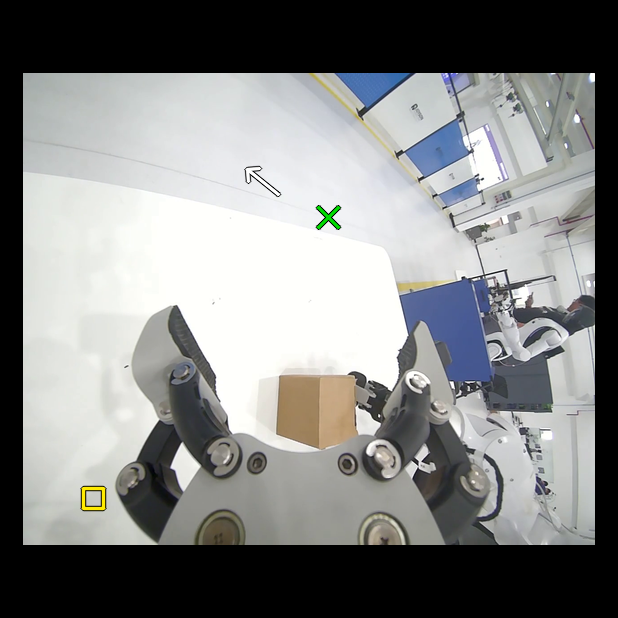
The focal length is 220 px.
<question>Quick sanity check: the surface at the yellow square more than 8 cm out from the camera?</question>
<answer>yes</answer>
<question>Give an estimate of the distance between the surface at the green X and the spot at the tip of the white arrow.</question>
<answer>roughly 76.7 cm</answer>
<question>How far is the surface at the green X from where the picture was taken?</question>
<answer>roughly 177.1 cm</answer>
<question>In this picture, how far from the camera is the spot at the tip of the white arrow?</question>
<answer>roughly 123.1 cm</answer>
